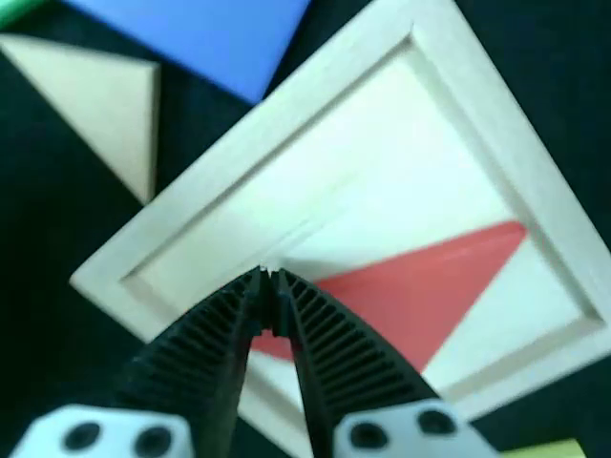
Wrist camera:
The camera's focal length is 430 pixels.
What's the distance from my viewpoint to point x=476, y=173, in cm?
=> approx. 12.9 centimetres
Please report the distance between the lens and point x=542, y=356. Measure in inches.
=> approx. 5.9 inches
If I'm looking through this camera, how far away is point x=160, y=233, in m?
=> approx. 0.134 metres
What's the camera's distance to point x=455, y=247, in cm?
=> approx. 13.6 centimetres
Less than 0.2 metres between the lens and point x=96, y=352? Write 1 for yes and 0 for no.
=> 1
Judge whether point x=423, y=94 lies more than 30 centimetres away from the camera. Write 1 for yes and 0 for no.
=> 0
